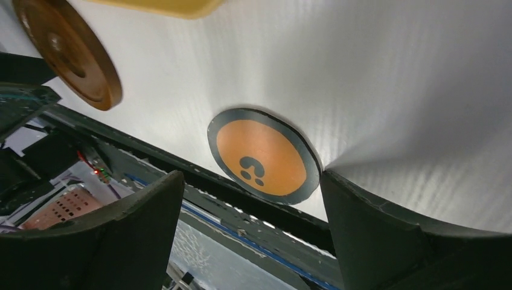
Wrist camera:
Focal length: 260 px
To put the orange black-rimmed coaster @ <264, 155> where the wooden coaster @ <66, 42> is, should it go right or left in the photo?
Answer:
left
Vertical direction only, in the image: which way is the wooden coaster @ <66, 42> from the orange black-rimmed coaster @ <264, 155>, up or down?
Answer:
up
